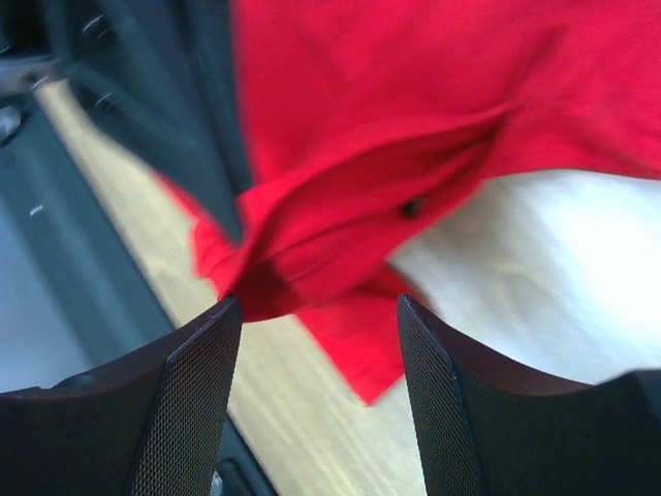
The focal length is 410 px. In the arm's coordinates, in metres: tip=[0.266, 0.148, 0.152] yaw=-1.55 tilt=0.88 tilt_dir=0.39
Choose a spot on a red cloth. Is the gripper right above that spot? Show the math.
Red cloth: at (384, 103)
Going straight down, the gripper lands at: (326, 299)
Gap right in the picture ≈ -0.014 m, ignoring height (the point only appears right of the landing spot because of the viewpoint)
Gap up in the picture ≈ 0.107 m
Picture right, in the arm's axes = (cos(yaw), sin(yaw)) = (cos(-1.55), sin(-1.55)) = (0.021, -1.000)
Picture up, in the arm's axes = (-sin(yaw), cos(yaw)) = (1.000, 0.021)
Move = gap right × picture right + gap up × picture up = -0.014 × (0.021, -1.000) + 0.107 × (1.000, 0.021) = (0.107, 0.016) m
Target = tip + move = (0.266, 0.148) + (0.107, 0.016) = (0.373, 0.164) m
Length of the move = √(0.107² + 0.016²) = 0.108 m
Lined up (within 0.02 m)? 0.108 ≥ 0.02, so no
